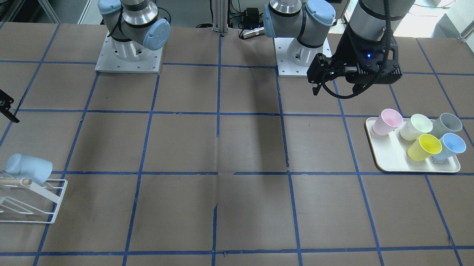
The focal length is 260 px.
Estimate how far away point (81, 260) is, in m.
0.71
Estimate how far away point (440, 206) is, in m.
0.83
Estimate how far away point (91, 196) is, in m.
0.80
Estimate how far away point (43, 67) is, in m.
1.04
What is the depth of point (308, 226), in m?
0.78
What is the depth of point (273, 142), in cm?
92.1
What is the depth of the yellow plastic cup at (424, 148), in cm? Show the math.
Physical size: about 10.5 cm
Endpoints: (413, 160), (436, 137)
Size in the image = sqrt((436 - 413)^2 + (160 - 137)^2) = 33 px
Depth = focal length * physical size / size in the image = 260 * 10.5 / 33 = 82.7 cm
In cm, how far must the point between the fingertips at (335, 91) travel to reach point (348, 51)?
13.9
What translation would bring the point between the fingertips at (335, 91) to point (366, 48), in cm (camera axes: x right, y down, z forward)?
-0.5, -4.5, -15.3
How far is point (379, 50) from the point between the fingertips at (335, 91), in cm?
17.1
